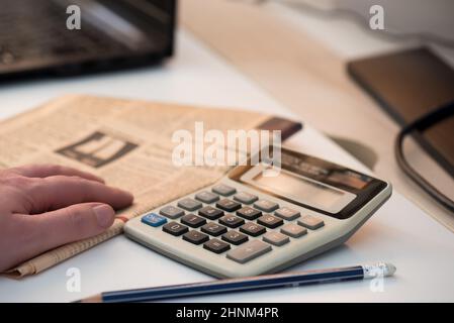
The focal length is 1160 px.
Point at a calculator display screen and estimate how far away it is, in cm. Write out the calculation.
Position in the image: (300, 190)
Endpoints: (244, 175), (351, 201)
Size in pixels = sqrt((351 - 244)^2 + (201 - 175)^2) = 110 px
Actual size ≈ 7.0 cm
Distance = focal length * actual size / size in pixels = 1160 * 7.0 / 110 = 73.8 cm
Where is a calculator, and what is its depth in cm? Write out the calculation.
Position in the image: (262, 216)
Endpoints: (134, 240), (391, 190)
Size in pixels = sqrt((391 - 134)^2 + (240 - 190)^2) = 262 px
Actual size ≈ 16.0 cm
Distance = focal length * actual size / size in pixels = 1160 * 16.0 / 262 = 70.8 cm
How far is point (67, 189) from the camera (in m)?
0.721
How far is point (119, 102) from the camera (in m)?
0.908
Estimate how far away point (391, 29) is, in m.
1.096
